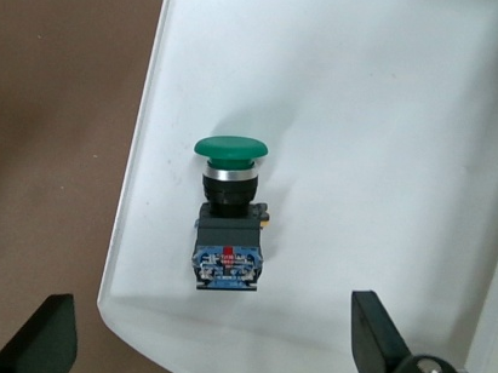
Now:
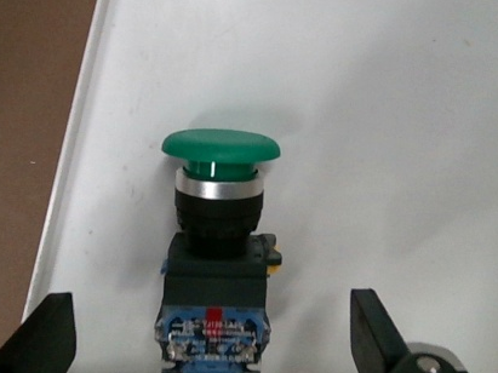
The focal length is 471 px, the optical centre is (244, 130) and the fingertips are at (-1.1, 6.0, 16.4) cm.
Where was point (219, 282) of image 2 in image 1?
[231, 231]
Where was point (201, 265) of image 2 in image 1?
[220, 221]
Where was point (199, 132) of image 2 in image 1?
[217, 139]
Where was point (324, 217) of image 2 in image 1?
[300, 187]
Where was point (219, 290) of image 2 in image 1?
[231, 236]
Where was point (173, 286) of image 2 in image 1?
[203, 234]
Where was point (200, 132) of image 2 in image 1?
[217, 139]
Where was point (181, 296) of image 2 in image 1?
[207, 240]
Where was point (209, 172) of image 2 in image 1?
[223, 164]
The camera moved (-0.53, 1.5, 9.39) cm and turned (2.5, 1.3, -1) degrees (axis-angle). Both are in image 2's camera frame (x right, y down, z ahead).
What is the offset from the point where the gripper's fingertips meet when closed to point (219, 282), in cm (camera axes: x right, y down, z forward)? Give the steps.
In image 1: (231, 231)
Lens distortion: small
With the camera's turn undone = (231, 231) rotated by (-2.5, -1.3, 1) degrees = (218, 252)
Shift in y = 252 - 282 = -30 px
Pixels from centre = 252 - 130 = 122 px
Depth = (focal length * move down - pixels from centre * move ahead) / shift = (471 * 1.5 - 122 * 9.39) / (-30) = (706.5 - 1145.58) / (-30) = -439.08 / (-30) = 14.6 cm
Right of the camera = (x - centre x) * depth / focal length = (219 - 244) * 14.6 / 471 = -0.8 cm
Down from the camera = (y - centre y) * depth / focal length = (282 - 130) * 14.6 / 471 = 4.7 cm
Offset = (right, down, depth) - fingertips = (-0.8, 4.7, 14.6) - (-1.1, 6.0, 16.4) = (0.3, -1.3, -1.8) cm
Between the fingers? maybe
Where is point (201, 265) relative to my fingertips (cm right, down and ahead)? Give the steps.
In image 1: (220, 221)
Lens distortion: small
With the camera's turn undone = (220, 221) rotated by (-2.5, -1.3, 1) degrees = (207, 242)
Shift in y = 242 - 265 = -23 px
Pixels from centre = 242 - 130 = 112 px
Depth = (focal length * move down - pixels from centre * move ahead) / shift = (471 * 1.5 - 112 * 9.39) / (-23) = (706.5 - 1051.68) / (-23) = -345.18 / (-23) = 15.0 cm
Right of the camera = (x - centre x) * depth / focal length = (201 - 244) * 15.0 / 471 = -1.4 cm
Down from the camera = (y - centre y) * depth / focal length = (265 - 130) * 15.0 / 471 = 4.3 cm
Offset = (right, down, depth) - fingertips = (-1.4, 4.3, 15.0) - (-1.1, 6.0, 16.4) = (-0.3, -1.7, -1.4) cm
Between the fingers? maybe
